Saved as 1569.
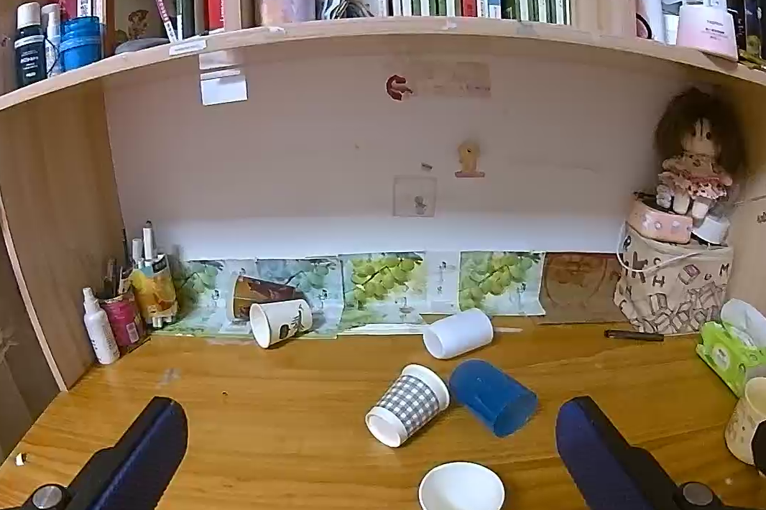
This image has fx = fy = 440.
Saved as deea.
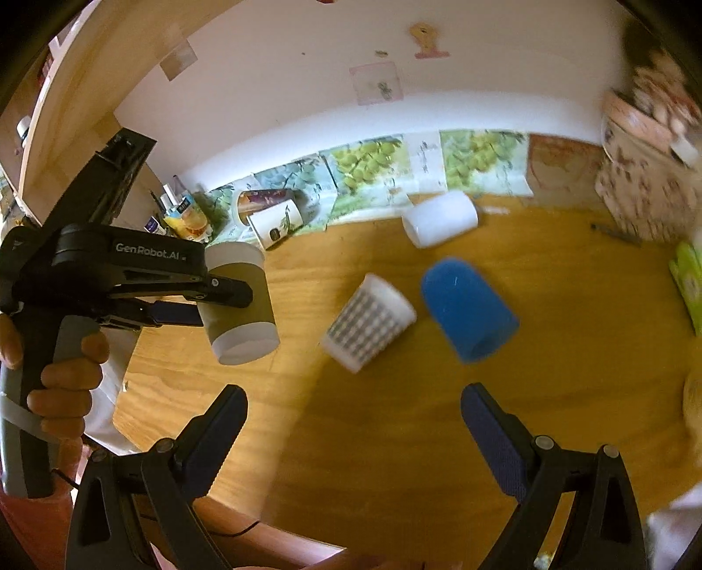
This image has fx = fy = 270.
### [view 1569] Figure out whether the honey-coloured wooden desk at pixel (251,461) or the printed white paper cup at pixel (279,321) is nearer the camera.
the honey-coloured wooden desk

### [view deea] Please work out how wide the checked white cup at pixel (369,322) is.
0.058 m

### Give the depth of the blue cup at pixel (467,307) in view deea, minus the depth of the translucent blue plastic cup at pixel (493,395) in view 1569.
-0.236 m

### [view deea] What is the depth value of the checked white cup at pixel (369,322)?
0.260 m

